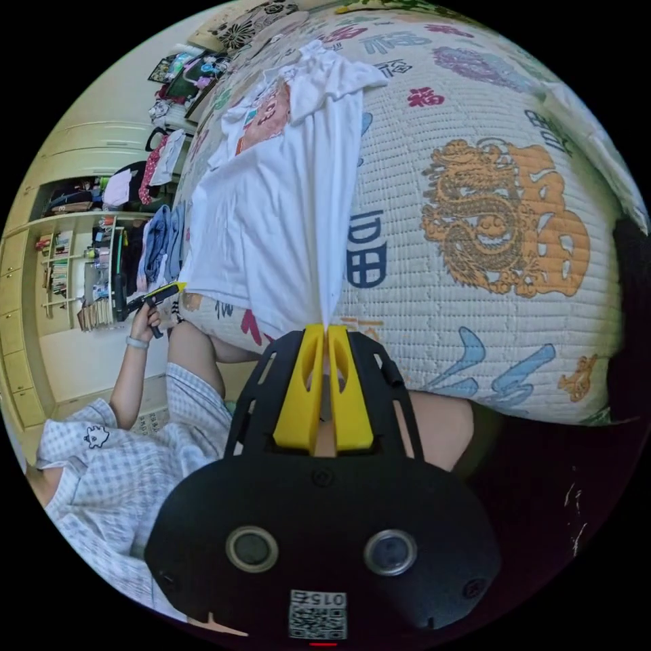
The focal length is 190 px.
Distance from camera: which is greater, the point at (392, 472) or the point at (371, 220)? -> the point at (371, 220)
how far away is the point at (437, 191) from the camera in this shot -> 6 inches
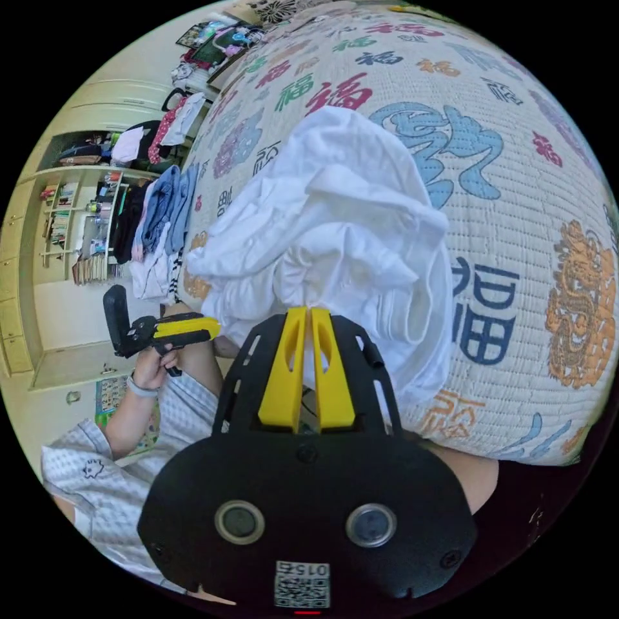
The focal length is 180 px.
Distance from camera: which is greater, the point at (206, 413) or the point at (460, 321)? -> the point at (206, 413)
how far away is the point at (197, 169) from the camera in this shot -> 18 inches
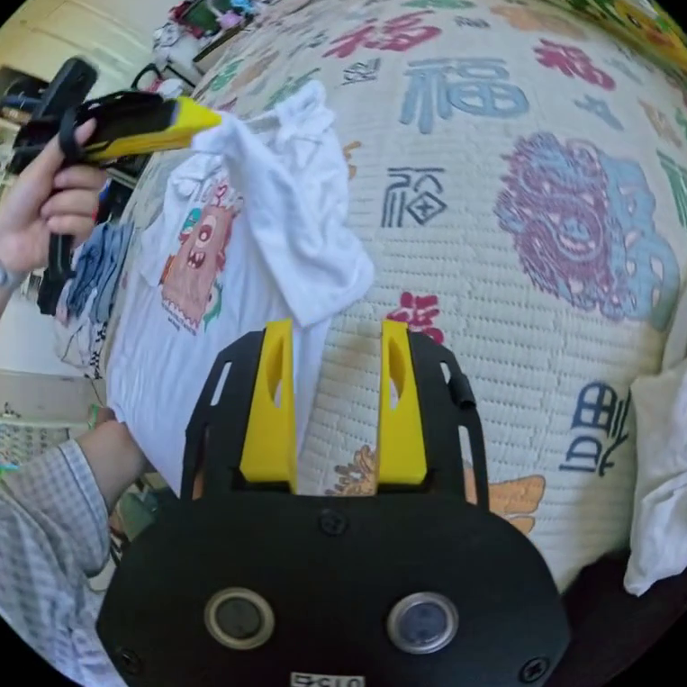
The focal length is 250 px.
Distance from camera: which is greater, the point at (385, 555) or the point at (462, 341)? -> the point at (462, 341)
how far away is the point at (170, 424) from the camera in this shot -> 15 inches
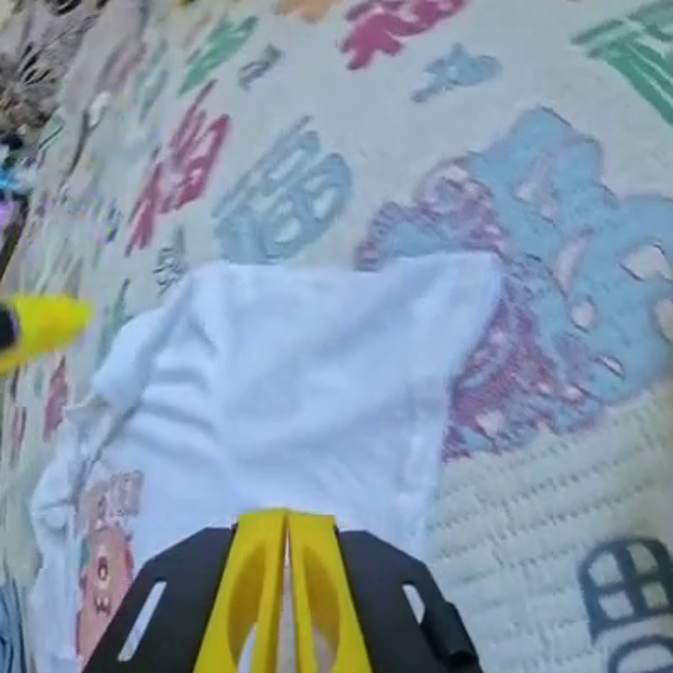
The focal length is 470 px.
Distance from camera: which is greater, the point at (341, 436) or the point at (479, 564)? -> the point at (341, 436)
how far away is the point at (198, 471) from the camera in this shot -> 15 inches
